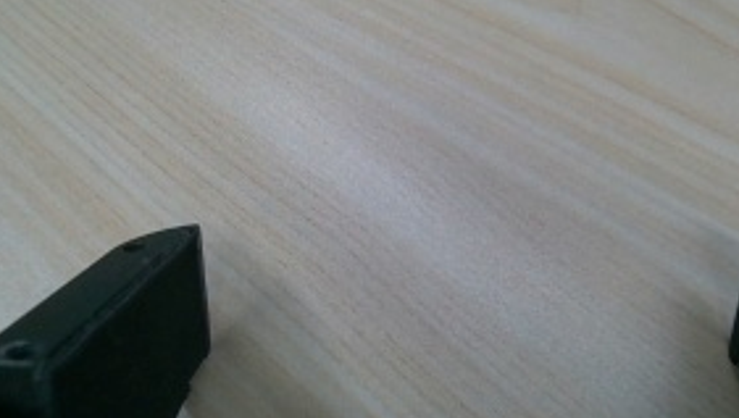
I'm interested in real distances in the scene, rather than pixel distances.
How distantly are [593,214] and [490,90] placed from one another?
0.036 m

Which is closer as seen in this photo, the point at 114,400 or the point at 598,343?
the point at 114,400

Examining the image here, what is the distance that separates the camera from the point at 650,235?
106 millimetres

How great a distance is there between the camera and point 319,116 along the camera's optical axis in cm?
12.5

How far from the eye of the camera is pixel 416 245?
0.109 meters

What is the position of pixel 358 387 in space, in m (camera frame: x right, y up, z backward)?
(-0.002, -0.031, -0.098)

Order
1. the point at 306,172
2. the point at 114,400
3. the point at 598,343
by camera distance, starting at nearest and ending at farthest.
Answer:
the point at 114,400 < the point at 598,343 < the point at 306,172

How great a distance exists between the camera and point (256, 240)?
0.370ft

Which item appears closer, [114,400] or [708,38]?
[114,400]

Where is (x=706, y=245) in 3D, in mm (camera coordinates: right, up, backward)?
(65, -7, -105)

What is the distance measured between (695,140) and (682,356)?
0.047m

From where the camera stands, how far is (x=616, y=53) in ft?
0.416

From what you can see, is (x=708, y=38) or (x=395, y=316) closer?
(x=395, y=316)

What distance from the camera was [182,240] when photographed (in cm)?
7.8

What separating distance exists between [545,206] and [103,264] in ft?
0.255

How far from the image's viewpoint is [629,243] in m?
0.106

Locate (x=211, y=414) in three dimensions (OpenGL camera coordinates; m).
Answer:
(-0.026, -0.035, -0.099)

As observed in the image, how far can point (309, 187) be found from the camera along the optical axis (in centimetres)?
11.7

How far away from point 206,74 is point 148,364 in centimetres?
8.1

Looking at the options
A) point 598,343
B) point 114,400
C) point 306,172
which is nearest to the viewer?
point 114,400

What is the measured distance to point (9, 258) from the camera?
115mm

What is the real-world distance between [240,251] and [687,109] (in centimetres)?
9.9

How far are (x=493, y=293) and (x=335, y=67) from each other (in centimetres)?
6.3
